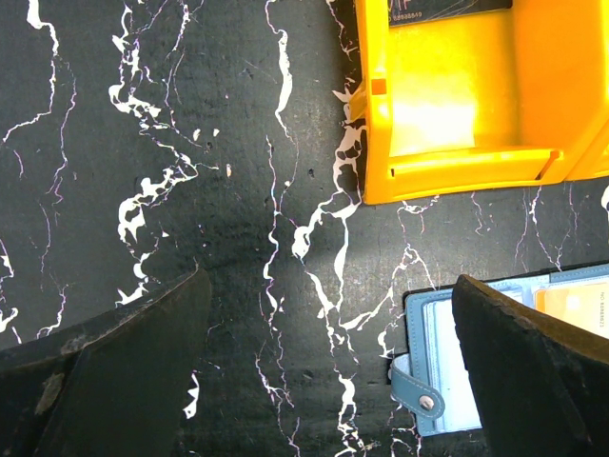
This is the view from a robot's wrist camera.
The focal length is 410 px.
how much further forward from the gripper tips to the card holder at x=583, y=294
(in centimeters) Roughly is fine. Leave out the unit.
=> 6
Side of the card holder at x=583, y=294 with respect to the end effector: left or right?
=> right
